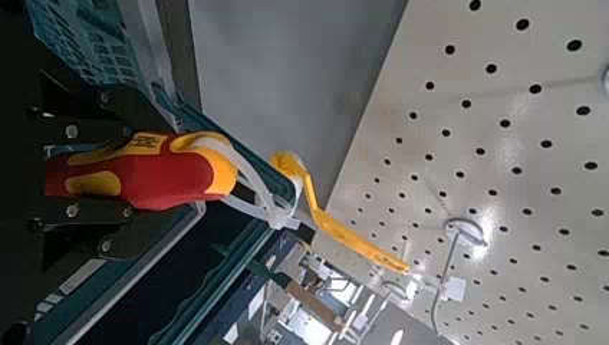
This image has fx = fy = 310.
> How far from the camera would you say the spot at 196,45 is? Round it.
41 cm
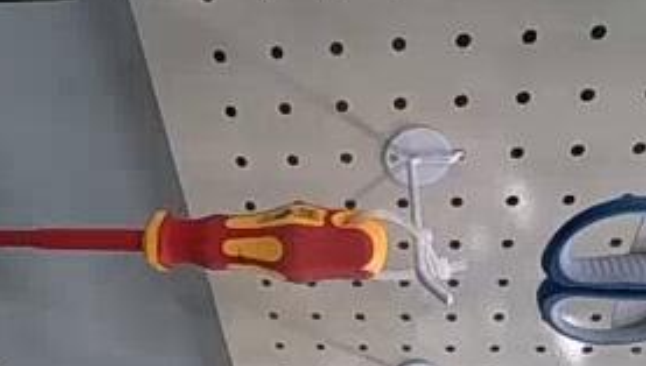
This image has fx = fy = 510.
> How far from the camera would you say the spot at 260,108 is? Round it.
26 cm
